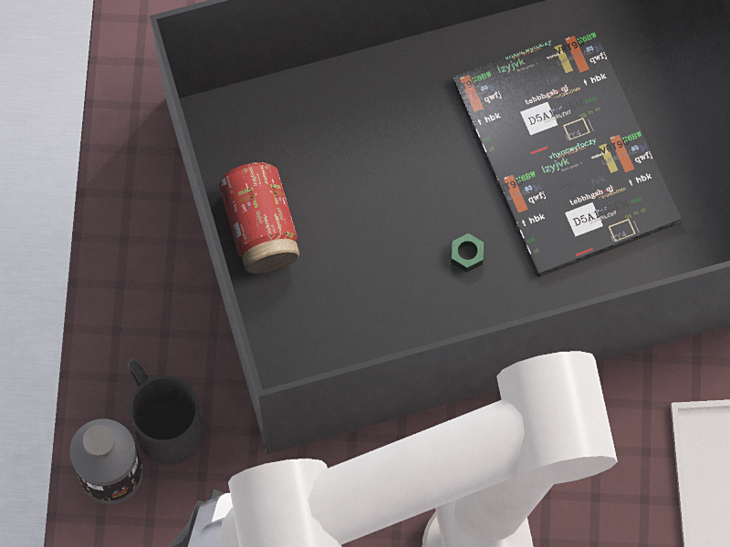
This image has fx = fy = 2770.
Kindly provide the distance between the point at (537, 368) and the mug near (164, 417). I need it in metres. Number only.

0.64

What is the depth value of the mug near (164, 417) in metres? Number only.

2.80

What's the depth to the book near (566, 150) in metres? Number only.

2.87

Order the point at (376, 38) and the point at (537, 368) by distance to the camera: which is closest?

point at (537, 368)

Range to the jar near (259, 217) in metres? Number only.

2.80

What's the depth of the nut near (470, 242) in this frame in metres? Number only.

2.84

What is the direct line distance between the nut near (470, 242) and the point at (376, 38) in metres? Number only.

0.24

